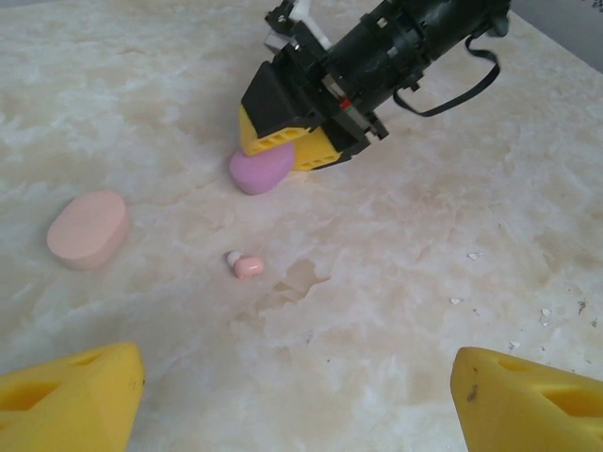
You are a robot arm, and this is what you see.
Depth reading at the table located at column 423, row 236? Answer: 33.0cm
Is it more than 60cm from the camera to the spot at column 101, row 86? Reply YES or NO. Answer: NO
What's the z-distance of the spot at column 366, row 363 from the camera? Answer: 26.3cm
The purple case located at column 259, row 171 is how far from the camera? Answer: 30.3cm
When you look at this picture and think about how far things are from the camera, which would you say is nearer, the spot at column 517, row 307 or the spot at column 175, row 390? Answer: The spot at column 175, row 390
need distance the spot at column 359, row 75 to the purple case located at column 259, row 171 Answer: 10.6cm
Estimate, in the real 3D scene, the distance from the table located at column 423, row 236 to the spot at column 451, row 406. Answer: 13.8cm
